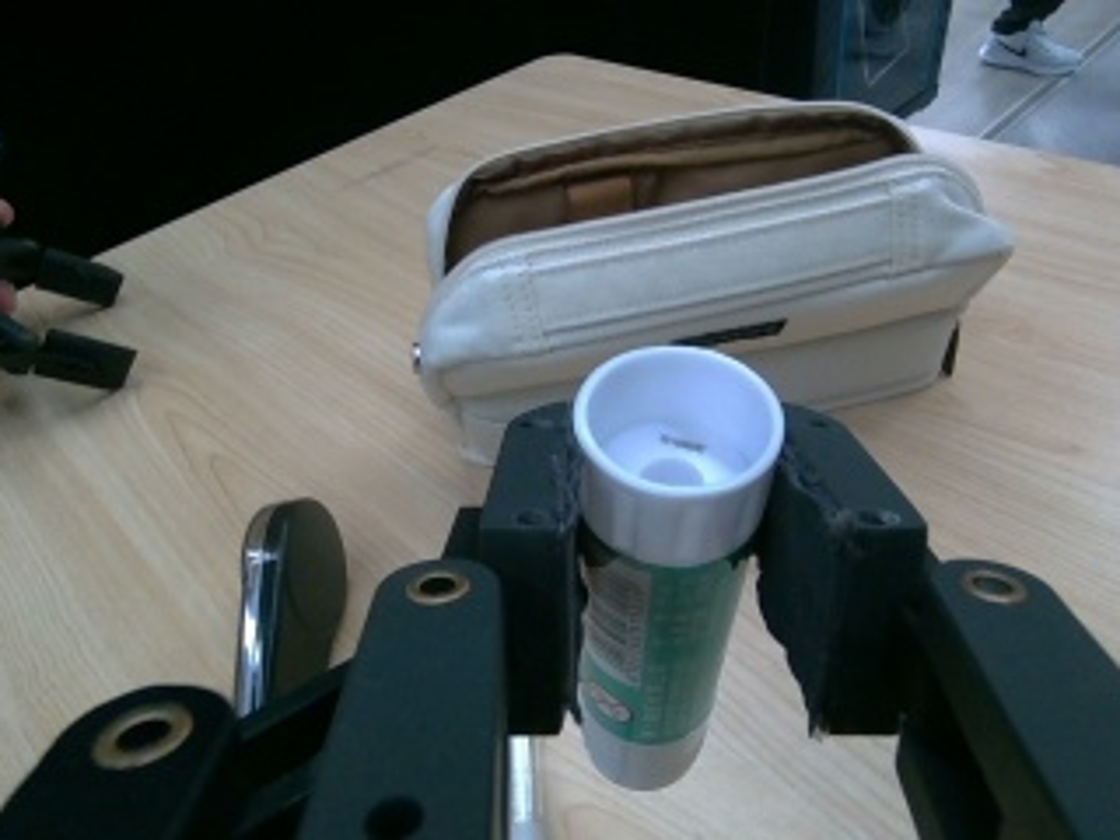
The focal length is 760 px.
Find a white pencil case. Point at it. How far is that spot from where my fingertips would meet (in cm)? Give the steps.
Where the fingertips would meet: at (667, 464), depth ≈ 11.2 cm
White pencil case: at (761, 232), depth ≈ 23.4 cm
Ahead = object depth − fingertip depth = 23.4 − 11.2 = 12.2 cm
Right of the fingertips ≈ 3.9 cm
Down from the fingertips ≈ -6.4 cm
Distance = √(ahead² + right² + down²) = √(12.2² + 3.9² + (-6.4)²) = 14.3 cm
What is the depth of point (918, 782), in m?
0.071
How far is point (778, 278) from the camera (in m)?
0.239
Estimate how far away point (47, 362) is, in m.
0.360
